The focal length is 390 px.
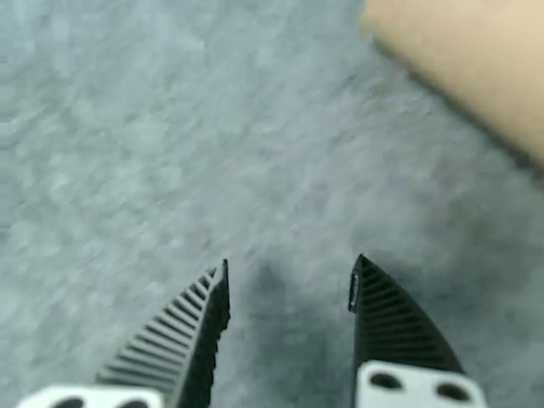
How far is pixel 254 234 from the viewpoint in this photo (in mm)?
171

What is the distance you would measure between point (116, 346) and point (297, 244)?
9.3cm

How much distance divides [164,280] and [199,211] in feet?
0.114

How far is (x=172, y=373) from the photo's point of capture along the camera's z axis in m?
0.080

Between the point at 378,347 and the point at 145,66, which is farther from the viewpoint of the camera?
the point at 145,66

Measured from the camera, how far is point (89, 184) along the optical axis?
7.32 inches

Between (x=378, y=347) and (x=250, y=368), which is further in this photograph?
(x=250, y=368)

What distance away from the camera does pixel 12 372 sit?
7.09 inches

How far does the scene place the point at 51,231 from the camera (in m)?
0.186

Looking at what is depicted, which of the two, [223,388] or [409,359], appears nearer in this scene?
[409,359]

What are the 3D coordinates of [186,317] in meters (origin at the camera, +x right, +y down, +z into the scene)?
(-0.019, 0.030, 0.097)

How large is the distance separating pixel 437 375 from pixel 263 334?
0.102 m

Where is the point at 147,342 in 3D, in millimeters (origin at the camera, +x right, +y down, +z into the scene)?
(-27, 33, 89)

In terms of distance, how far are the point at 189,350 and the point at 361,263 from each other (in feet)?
0.186

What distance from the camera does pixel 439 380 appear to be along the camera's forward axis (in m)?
0.071

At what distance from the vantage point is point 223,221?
0.174 m

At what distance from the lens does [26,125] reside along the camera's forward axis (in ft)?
0.642

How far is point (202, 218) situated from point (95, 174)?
0.189ft

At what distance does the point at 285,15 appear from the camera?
18.2 centimetres

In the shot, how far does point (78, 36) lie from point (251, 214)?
0.129 m

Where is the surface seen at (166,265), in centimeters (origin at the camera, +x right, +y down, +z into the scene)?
(-4.4, 3.1, 17.5)
